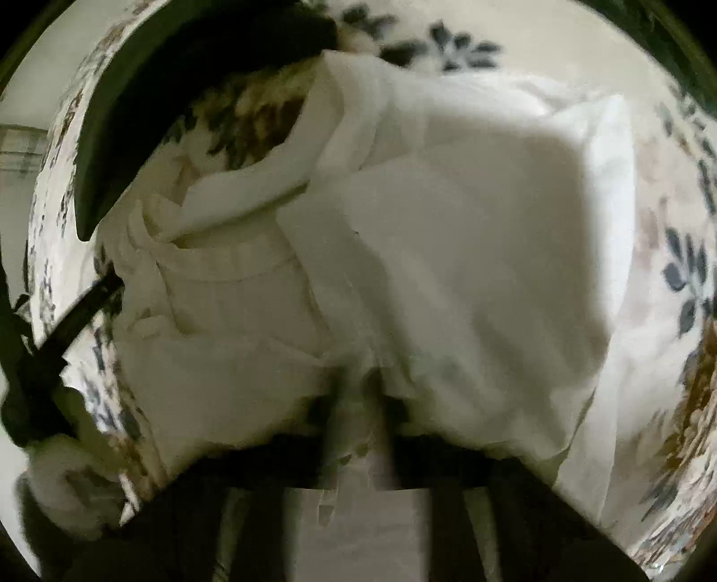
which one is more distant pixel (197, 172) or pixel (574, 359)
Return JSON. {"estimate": "pixel (197, 172)"}
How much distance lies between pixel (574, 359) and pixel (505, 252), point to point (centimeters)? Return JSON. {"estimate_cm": 7.0}
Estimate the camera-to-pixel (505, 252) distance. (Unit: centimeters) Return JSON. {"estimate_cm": 11.8}
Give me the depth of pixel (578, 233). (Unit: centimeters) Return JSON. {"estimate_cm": 10.8}
